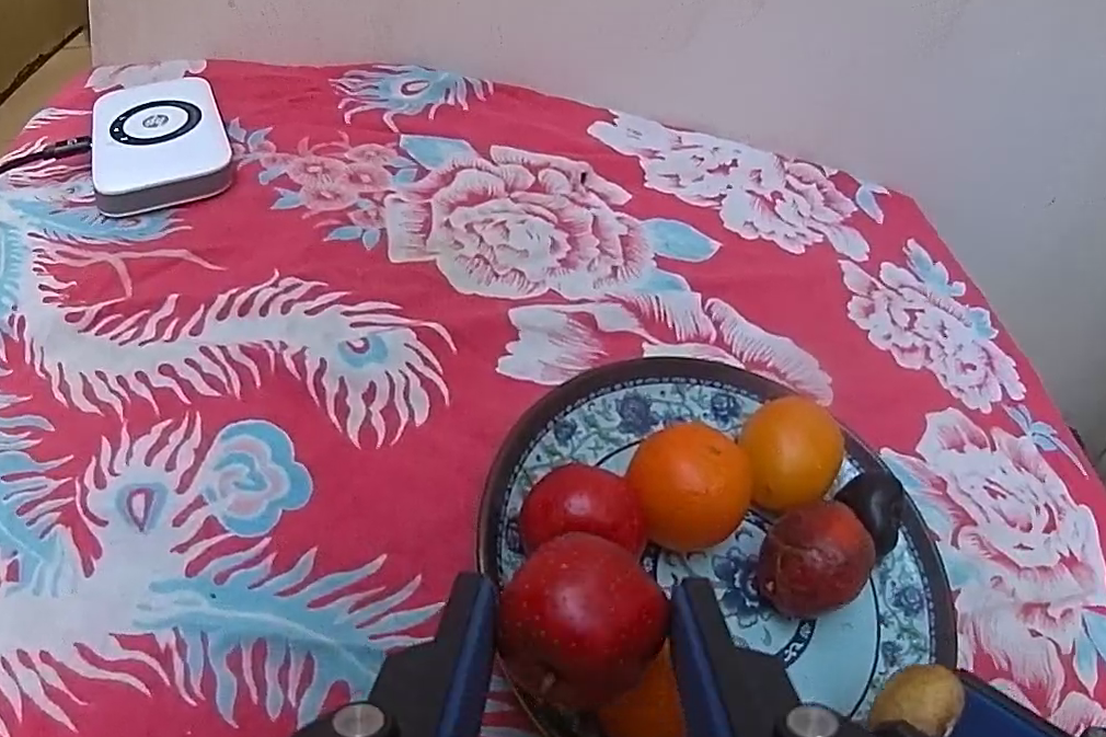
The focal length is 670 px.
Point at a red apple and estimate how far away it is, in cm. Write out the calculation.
Pixel: (583, 620)
Opposite edges: (518, 571), (640, 675)
Apparent span = √((640 − 518)² + (675 − 571)²) = 160 px
Real span ≈ 3.0 cm
Distance from the camera = focal length × real span ÷ apparent span = 670 × 3.0 ÷ 160 = 12.6 cm
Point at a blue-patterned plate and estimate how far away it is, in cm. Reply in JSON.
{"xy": [838, 659], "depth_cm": 17.6}
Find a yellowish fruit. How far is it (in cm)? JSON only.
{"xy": [923, 694], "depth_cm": 12.9}
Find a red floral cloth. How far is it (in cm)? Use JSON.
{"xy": [145, 482], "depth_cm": 15.1}
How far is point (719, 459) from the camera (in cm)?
17.0
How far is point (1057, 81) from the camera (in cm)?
36.2
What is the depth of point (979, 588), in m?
0.210
